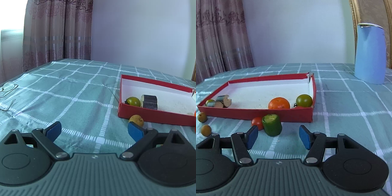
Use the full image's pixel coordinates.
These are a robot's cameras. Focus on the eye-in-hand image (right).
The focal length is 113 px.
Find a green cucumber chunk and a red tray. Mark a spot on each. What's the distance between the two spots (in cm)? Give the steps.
Green cucumber chunk: pixel (272, 125), depth ≈ 18.5 cm
Red tray: pixel (255, 113), depth ≈ 21.7 cm
Difference in the image plane ≈ 3.7 cm
Depth difference = 21.7 - 18.5 = 3.2 cm
Distance = √(difference in the image plane² + depth difference²) = √(3.7² + 3.2²) = 4.9 cm
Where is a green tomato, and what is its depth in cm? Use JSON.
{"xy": [304, 100], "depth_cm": 22.6}
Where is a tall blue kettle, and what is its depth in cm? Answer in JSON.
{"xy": [369, 52], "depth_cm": 27.9}
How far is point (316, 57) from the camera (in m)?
1.02
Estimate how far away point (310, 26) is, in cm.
88.5
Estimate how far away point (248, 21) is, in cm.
113.6
